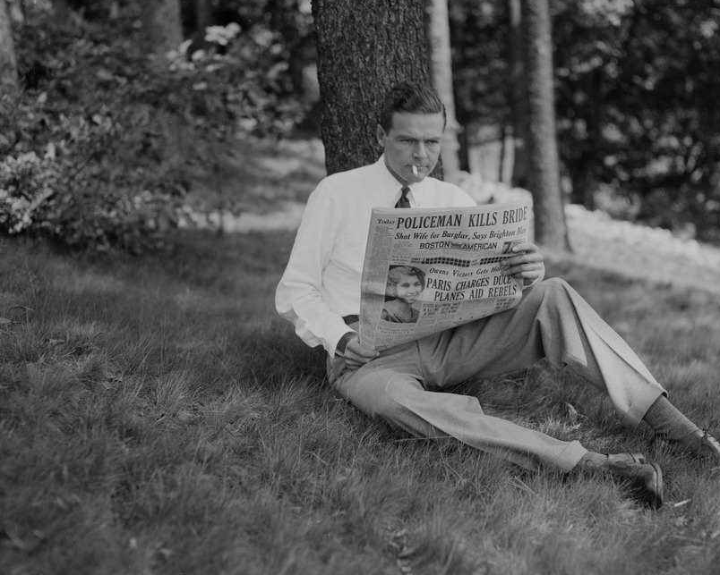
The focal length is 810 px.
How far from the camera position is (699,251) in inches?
450

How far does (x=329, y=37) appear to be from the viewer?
13.7ft

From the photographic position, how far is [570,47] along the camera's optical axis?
59.1 ft

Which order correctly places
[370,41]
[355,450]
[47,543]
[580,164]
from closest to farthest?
[47,543]
[355,450]
[370,41]
[580,164]

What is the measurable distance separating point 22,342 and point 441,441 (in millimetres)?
1743

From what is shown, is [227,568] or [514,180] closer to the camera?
[227,568]

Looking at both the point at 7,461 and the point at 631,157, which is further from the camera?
the point at 631,157

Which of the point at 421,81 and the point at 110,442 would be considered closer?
the point at 110,442

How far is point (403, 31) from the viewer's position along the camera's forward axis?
13.6 feet

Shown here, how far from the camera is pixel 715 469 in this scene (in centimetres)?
310

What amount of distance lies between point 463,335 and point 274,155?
9.53 meters

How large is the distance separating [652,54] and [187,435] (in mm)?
18233

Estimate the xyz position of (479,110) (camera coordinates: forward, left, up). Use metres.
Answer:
(21.40, -3.19, 4.73)

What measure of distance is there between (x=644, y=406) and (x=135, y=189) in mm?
3747

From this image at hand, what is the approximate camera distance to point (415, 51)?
420 centimetres

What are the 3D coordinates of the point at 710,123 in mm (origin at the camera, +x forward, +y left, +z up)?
(19450, -8569, 4006)

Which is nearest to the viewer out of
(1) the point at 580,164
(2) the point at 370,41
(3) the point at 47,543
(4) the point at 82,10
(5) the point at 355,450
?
(3) the point at 47,543

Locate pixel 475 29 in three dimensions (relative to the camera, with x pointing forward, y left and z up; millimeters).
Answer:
(19538, -2805, 6307)

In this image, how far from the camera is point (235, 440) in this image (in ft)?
10.1

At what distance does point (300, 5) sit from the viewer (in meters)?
17.2

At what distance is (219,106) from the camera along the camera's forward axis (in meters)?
6.19

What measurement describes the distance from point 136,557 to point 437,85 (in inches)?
258

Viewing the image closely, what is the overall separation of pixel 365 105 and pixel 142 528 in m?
2.48
